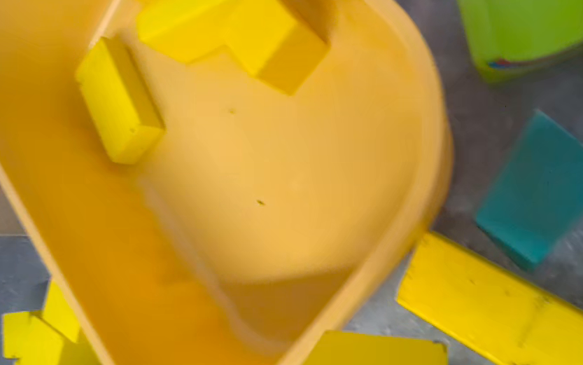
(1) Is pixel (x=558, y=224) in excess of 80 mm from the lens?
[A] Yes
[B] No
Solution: A
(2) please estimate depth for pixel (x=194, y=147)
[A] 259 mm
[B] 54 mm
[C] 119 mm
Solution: A
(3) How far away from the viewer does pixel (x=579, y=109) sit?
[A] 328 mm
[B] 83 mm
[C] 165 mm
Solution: C
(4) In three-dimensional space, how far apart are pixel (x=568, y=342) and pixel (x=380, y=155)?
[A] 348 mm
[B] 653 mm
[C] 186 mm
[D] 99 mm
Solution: D
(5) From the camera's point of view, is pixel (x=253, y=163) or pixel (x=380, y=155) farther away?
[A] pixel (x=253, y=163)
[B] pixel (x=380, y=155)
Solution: A
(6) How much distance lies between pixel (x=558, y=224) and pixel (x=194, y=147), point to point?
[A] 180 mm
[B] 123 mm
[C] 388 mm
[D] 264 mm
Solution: A
